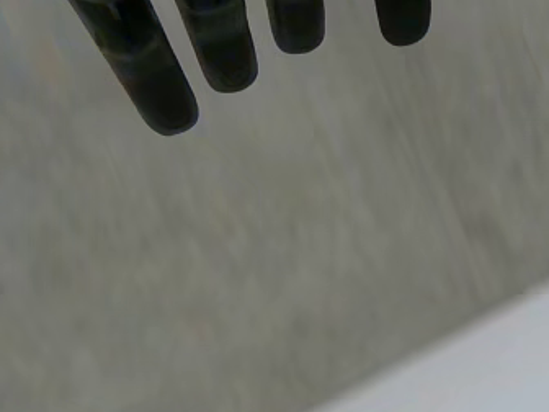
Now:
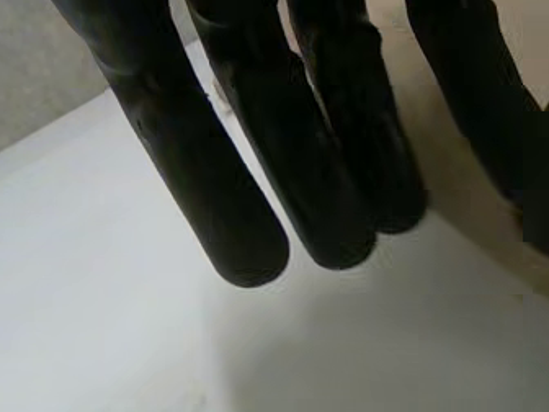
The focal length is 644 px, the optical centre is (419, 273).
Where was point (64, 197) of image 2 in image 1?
out of view
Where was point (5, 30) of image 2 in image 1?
[207, 386]
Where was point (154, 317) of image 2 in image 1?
out of view
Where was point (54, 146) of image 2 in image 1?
out of view
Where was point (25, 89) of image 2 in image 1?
out of view
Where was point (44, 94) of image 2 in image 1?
out of view
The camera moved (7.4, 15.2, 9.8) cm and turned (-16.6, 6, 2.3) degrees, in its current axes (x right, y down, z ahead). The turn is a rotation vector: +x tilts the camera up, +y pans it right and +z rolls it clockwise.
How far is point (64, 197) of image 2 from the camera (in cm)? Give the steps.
In image 1: out of view, so can't triangulate
Depth by eye ≈ 45.7 cm
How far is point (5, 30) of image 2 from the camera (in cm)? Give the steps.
In image 1: (207, 386)
Lens distortion: too large to triangulate
Depth by eye ≈ 57.2 cm
